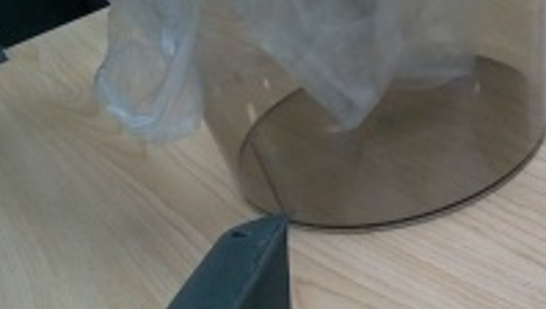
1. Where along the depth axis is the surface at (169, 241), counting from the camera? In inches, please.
Looks like 10.0 inches.
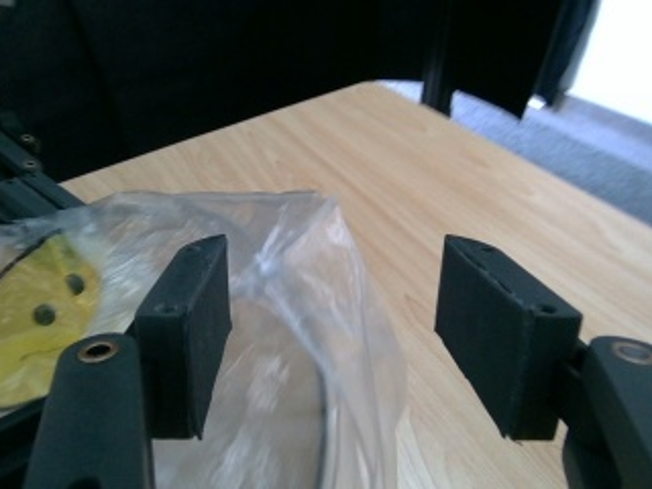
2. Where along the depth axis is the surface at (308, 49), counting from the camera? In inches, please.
Looks like 51.6 inches.
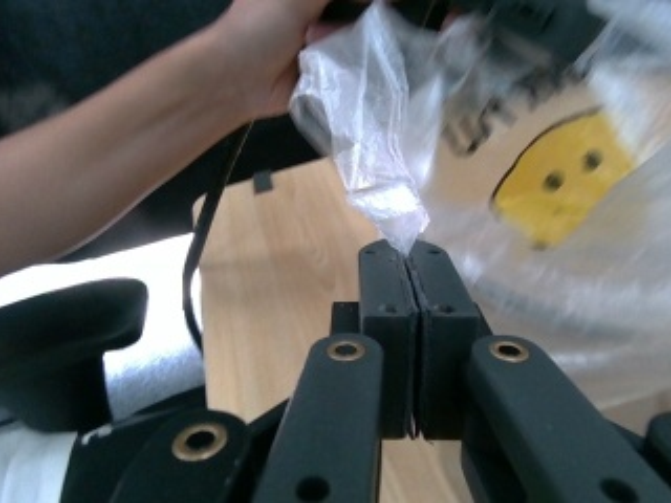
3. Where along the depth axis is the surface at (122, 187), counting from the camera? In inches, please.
Looks like 11.4 inches.
